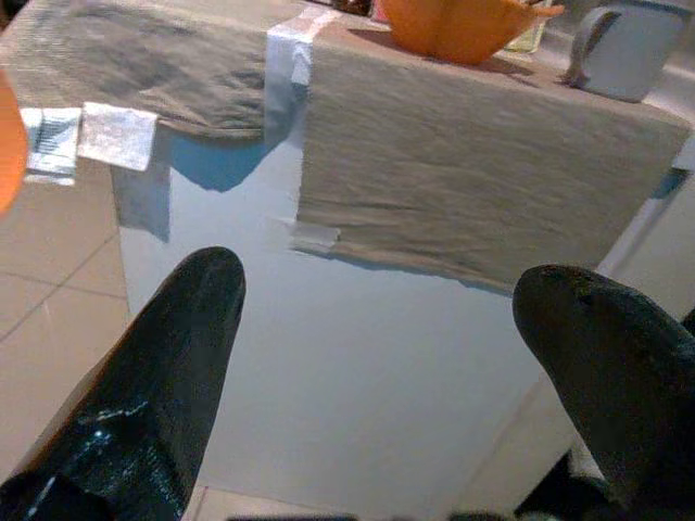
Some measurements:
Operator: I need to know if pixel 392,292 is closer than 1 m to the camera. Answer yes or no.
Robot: Yes.
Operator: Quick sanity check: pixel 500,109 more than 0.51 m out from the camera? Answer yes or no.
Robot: No.
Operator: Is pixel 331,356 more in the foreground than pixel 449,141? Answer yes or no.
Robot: No.
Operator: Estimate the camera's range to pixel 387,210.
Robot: 0.447 m.
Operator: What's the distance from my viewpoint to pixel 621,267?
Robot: 0.452 m.
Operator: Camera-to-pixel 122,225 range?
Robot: 0.504 m.
